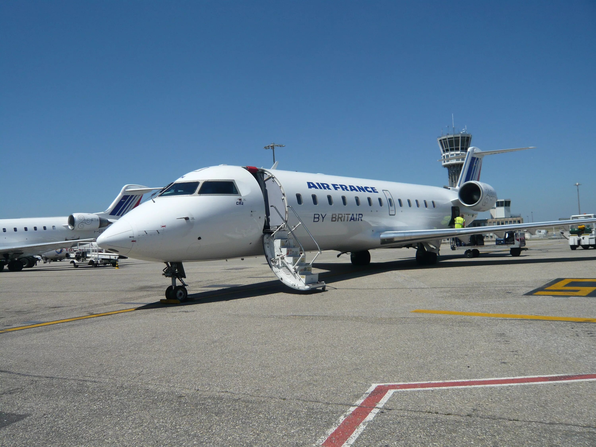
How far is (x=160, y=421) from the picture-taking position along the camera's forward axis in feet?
11.7

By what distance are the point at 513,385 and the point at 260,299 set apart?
277 inches

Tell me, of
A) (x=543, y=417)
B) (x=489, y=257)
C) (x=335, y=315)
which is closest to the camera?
(x=543, y=417)

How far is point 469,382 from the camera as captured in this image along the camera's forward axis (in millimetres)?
4137

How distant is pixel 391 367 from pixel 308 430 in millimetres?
1661

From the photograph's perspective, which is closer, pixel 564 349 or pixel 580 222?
pixel 564 349

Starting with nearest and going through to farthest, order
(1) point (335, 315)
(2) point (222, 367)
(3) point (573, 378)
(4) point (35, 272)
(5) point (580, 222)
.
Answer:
(3) point (573, 378)
(2) point (222, 367)
(1) point (335, 315)
(5) point (580, 222)
(4) point (35, 272)

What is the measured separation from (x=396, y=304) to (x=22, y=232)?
30708 millimetres

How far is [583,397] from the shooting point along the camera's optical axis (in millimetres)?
3684

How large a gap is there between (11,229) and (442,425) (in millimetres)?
34295

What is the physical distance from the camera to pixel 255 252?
12.5 metres

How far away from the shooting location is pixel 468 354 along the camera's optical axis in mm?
5043

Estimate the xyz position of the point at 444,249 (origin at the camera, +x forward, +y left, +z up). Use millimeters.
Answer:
(37281, -12175, -2181)

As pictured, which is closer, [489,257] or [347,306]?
[347,306]

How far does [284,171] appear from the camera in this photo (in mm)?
14148

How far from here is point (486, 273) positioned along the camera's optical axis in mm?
13688

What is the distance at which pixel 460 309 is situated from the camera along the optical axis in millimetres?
7836

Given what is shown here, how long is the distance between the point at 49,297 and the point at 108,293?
155 centimetres

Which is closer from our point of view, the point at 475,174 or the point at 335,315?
the point at 335,315

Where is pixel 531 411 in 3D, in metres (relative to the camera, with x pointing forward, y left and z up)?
(3.45, -1.79, -1.44)

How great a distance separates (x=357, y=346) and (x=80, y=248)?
35.9 m

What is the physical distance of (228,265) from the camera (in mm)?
26812

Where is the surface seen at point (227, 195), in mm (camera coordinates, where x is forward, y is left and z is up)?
(11422, 1778, 719)
